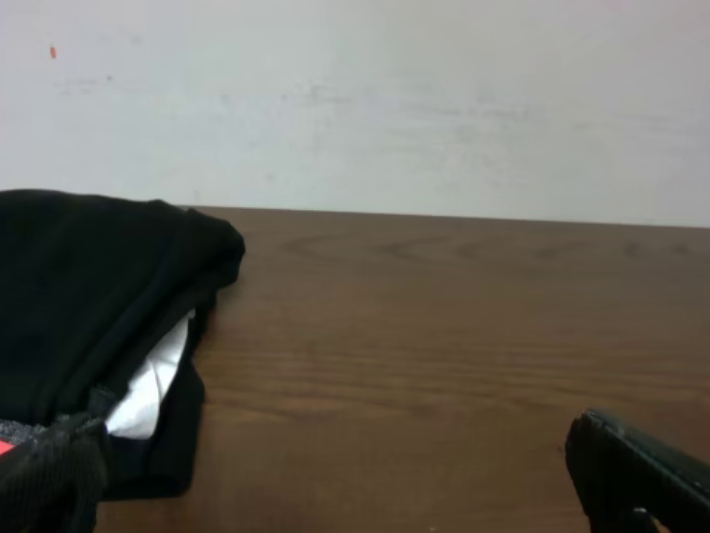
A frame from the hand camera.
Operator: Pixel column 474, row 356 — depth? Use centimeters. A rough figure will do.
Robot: 41 centimeters
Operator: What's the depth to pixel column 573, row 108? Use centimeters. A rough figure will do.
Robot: 62 centimeters
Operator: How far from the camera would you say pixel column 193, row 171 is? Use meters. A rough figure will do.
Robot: 0.58 meters
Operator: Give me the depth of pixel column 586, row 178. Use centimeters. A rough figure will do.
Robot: 68 centimeters
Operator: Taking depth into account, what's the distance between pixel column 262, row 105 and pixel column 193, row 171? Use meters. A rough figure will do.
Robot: 0.12 meters
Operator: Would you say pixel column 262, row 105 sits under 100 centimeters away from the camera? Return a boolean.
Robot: true
